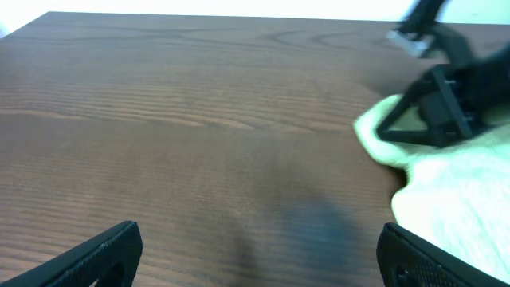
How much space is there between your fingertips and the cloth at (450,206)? It measures 22.5 cm.
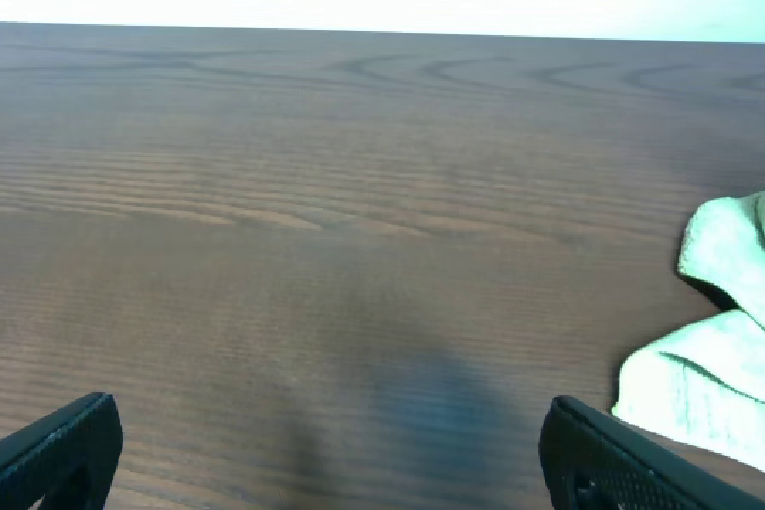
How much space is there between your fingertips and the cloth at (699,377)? It measures 24.6 cm.
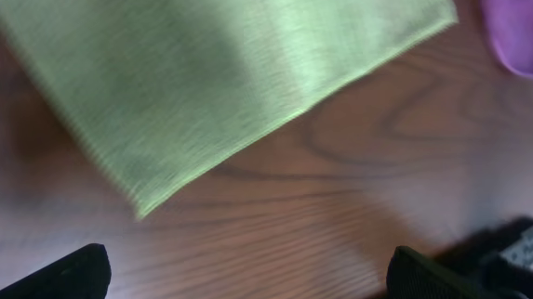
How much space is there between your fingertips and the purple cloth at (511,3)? It measures 43.3 cm.
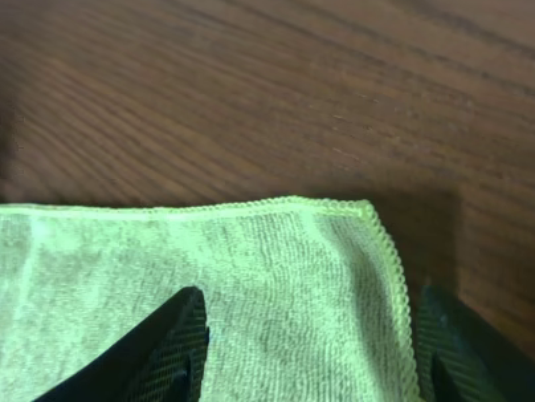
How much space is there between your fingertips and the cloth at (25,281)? It measures 15.3 cm.
